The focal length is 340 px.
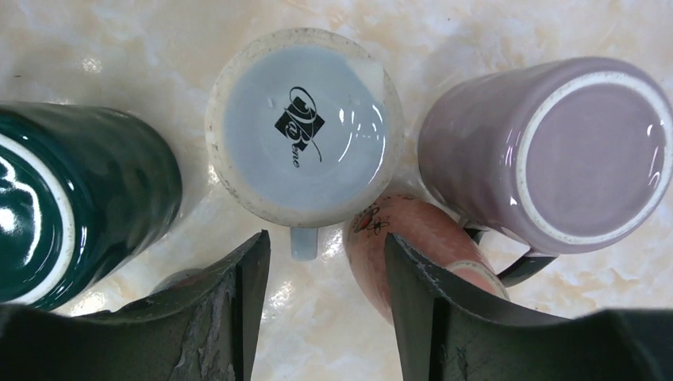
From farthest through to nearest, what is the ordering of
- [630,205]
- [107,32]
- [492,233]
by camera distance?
[492,233], [107,32], [630,205]

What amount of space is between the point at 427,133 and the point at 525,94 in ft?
0.24

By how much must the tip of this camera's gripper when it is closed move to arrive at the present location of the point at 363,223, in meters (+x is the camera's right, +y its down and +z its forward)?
(0.019, -0.004, 0.039)

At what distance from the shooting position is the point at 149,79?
0.631 feet

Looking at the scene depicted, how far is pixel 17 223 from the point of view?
11.7 cm

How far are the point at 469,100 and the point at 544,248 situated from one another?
0.271 feet

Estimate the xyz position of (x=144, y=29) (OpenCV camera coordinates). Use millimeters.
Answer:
(-106, -90, 187)

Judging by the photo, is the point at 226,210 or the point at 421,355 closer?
the point at 421,355

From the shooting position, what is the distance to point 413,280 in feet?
0.32

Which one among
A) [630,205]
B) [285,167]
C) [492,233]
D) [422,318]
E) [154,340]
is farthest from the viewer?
[492,233]

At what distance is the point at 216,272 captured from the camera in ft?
0.32

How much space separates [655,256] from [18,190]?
37.2 cm

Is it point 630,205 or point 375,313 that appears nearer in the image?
point 630,205

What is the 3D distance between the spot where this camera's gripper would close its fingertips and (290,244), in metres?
0.07

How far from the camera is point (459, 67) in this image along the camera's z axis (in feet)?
0.69

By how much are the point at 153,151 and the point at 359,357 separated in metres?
0.19

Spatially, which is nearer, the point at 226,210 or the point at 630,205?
the point at 630,205

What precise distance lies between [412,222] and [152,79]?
0.16 m

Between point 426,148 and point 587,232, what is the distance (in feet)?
0.31

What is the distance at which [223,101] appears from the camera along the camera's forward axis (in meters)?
0.11

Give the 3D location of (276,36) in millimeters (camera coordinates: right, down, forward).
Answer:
(-19, -50, 108)

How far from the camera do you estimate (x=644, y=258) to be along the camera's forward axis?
0.25 m

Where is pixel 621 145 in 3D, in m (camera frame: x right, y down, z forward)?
(0.117, -0.019, 0.139)

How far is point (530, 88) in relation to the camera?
0.14 m

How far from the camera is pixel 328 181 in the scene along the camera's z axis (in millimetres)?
119

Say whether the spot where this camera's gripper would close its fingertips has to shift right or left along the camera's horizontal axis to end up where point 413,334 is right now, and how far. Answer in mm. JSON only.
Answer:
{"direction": "right", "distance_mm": 26}

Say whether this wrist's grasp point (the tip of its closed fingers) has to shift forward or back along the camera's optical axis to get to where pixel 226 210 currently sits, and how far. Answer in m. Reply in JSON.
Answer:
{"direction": "forward", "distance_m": 0.061}
